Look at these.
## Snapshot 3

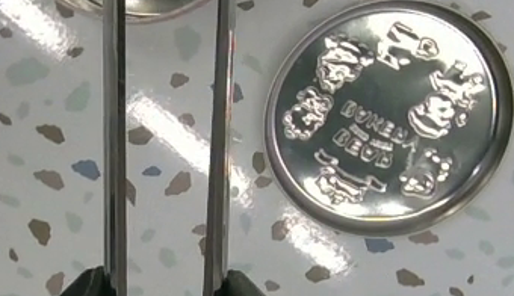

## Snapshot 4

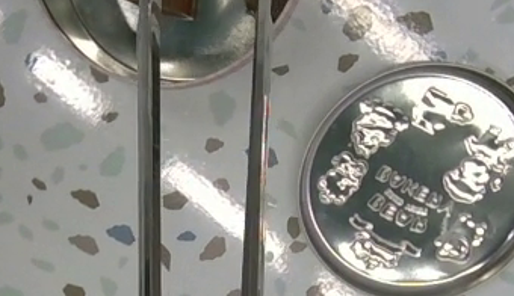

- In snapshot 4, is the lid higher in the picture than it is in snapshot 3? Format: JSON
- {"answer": "no"}
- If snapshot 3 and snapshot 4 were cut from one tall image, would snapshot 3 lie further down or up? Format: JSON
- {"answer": "down"}
